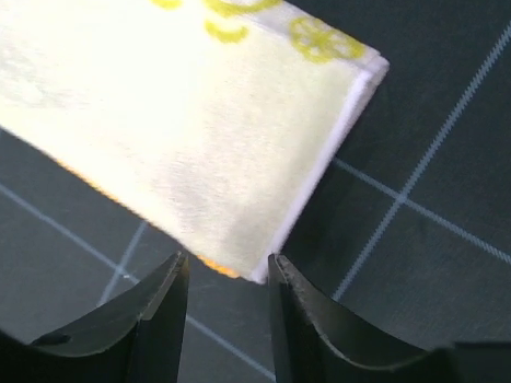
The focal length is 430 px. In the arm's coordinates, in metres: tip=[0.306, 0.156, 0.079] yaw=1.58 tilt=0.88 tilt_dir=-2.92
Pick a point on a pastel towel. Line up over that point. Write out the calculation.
Pastel towel: pixel (196, 97)
Going straight down, the gripper lands at: (252, 254)
Error right in the image ≈ -0.027 m
Error up in the image ≈ 0.071 m
Image right, in the arm's axes = (cos(yaw), sin(yaw)) = (cos(1.58), sin(1.58)) = (-0.009, 1.000)
Image up, in the arm's axes = (-sin(yaw), cos(yaw)) = (-1.000, -0.009)
Move = error right × image right + error up × image up = -0.027 × (-0.009, 1.000) + 0.071 × (-1.000, -0.009) = (-0.071, -0.028) m
Goal = tip + move = (0.306, 0.156) + (-0.071, -0.028) = (0.235, 0.128) m
Distance to move = √((-0.071)² + (-0.028)²) = 0.076 m
Lined up before moving (within 0.02 m)? 0.076 ≥ 0.02, so no
